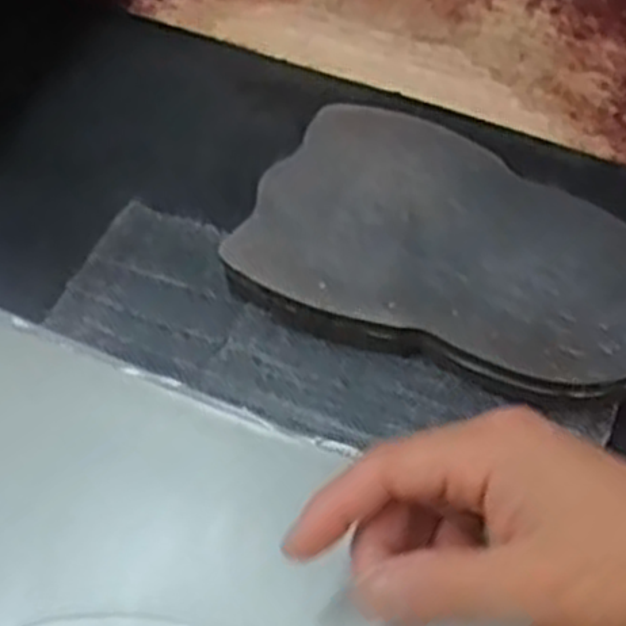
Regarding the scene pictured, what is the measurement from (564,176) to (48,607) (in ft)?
0.94

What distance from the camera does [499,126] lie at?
1.684 ft

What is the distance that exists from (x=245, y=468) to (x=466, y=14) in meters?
0.31

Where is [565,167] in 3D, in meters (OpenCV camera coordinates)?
(0.119, -0.069, 0.483)

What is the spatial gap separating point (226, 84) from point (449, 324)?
194mm

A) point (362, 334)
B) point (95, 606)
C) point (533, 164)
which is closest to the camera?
point (95, 606)

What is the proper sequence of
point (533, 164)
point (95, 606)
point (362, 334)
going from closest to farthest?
point (95, 606), point (362, 334), point (533, 164)

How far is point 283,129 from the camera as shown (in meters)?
0.51

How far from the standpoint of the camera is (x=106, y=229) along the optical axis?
1.584ft

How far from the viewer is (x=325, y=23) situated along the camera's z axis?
56.4 centimetres

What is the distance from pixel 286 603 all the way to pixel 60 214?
23.0 centimetres

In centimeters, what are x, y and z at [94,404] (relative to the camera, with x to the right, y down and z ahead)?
(-7.9, 3.3, 38.7)

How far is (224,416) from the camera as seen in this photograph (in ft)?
1.24

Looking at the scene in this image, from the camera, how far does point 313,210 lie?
1.498 feet

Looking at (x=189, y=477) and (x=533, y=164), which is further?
(x=533, y=164)

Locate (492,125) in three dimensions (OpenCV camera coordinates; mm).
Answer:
(90, -94, 514)

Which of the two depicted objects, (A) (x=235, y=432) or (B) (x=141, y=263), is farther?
(B) (x=141, y=263)

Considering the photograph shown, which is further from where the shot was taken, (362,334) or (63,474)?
(362,334)

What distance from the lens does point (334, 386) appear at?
0.43 metres

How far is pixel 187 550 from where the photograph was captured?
352 mm

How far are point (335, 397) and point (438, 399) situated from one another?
0.140 ft

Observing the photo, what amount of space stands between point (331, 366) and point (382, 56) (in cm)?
19.5

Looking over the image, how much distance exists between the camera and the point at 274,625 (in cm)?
33.6
